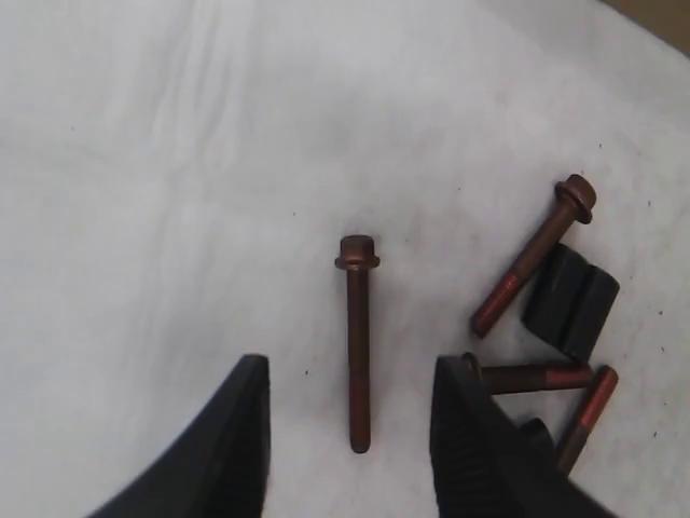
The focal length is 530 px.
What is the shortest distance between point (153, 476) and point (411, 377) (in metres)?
0.159

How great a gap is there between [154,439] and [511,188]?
17.7 cm

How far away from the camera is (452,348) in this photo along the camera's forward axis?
223mm

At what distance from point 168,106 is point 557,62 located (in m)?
0.153

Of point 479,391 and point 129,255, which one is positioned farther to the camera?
point 129,255

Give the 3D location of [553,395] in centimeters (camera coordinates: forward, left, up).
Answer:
(22.9, -8.8, -6.8)

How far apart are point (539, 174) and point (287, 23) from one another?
0.117 metres

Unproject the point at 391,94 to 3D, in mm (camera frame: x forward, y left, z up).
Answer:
(213, -18, 57)

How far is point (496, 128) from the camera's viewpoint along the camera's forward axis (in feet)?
0.707

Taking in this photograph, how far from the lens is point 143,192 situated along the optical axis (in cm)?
20.4

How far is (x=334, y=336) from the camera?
0.714ft

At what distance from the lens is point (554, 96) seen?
0.709 feet

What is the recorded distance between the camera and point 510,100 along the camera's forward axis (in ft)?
0.706

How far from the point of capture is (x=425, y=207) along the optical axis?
0.216m

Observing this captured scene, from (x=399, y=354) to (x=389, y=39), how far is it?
12.7 centimetres

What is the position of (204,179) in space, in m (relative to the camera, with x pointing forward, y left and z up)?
(0.206, 0.055, 0.022)

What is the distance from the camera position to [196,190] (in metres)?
0.206

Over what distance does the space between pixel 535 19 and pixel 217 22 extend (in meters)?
0.123

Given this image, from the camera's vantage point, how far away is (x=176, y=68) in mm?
199

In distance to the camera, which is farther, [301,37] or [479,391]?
[301,37]

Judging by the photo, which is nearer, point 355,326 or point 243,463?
point 243,463
